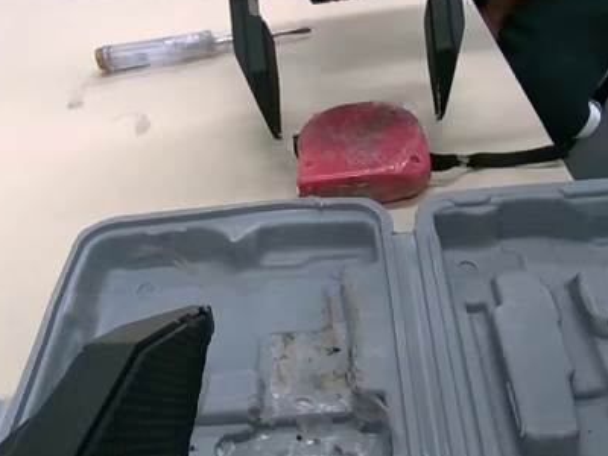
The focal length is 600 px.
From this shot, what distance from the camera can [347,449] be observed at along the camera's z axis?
0.583 feet

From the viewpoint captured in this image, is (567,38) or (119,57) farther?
(567,38)

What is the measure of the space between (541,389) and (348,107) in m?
0.168

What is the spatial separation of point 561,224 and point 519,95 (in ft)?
0.402

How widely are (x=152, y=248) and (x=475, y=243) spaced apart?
128 mm

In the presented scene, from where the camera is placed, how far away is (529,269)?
0.701ft

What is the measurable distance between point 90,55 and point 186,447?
0.389m

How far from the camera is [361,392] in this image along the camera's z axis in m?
0.179

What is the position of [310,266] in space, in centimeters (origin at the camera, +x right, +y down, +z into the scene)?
(0.2, 1.6, 23.5)

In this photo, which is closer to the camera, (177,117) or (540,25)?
(177,117)

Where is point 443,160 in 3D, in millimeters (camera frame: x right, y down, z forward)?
(64, -31, 278)

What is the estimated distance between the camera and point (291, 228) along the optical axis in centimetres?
23.7

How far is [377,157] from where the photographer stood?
0.259 metres

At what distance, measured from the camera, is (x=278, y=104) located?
0.939ft

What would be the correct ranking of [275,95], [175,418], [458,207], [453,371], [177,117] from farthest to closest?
[177,117] → [275,95] → [458,207] → [453,371] → [175,418]

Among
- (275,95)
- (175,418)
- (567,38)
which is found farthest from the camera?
(567,38)

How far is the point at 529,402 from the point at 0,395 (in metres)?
0.187

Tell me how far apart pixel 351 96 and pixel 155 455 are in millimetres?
285

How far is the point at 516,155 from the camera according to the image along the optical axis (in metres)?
0.272

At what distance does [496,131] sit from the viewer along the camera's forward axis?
30.0 centimetres

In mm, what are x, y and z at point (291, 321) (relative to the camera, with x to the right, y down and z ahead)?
(-5, 34, 217)

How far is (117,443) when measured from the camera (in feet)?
0.217

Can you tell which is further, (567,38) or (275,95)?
(567,38)
